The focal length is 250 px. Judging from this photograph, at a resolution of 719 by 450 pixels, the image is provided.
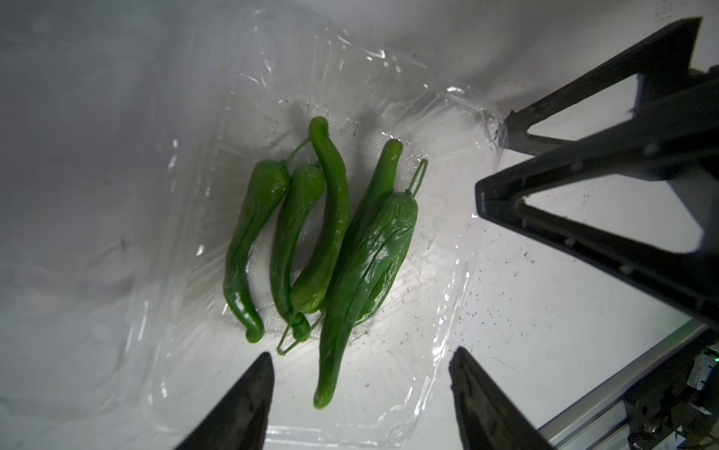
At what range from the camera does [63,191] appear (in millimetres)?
127

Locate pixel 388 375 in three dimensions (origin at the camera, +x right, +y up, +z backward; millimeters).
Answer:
(22, -107, -188)

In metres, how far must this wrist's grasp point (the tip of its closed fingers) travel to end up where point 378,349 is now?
0.10

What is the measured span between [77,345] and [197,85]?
0.15 metres

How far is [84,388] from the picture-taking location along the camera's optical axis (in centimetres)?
14.2

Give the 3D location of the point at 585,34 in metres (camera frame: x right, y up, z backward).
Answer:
(0.166, 0.128, -0.184)

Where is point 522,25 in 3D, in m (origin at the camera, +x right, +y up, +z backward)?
(0.112, 0.125, -0.171)

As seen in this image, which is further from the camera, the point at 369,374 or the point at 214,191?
the point at 369,374

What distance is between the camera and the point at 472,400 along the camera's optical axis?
3.07 inches

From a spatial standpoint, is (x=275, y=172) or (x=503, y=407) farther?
(x=275, y=172)

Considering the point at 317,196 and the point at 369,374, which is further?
the point at 369,374

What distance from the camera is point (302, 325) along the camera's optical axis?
0.479 ft

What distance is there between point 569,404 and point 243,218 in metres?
0.33

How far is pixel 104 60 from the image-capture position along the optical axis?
0.404ft

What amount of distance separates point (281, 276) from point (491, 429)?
0.11 metres

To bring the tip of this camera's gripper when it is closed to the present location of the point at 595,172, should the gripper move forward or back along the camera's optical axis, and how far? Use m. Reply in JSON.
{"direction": "back", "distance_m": 0.025}

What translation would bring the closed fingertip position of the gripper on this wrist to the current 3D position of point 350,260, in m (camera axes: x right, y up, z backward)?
(-0.004, 0.031, -0.039)

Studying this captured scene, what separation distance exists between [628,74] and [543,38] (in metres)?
0.09

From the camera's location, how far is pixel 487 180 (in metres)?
0.09

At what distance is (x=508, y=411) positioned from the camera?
0.07 m

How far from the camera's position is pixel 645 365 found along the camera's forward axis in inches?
10.12

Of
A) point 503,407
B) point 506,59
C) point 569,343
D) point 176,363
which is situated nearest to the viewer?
point 503,407

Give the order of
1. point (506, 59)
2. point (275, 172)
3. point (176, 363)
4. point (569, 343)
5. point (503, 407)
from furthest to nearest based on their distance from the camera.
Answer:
point (569, 343)
point (506, 59)
point (176, 363)
point (275, 172)
point (503, 407)

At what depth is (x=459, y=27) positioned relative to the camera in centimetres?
16.1

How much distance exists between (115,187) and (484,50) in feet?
0.76

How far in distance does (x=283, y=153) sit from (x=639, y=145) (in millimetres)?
144

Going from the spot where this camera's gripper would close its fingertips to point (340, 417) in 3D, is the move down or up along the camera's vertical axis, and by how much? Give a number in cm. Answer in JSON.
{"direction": "down", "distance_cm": 8.4}
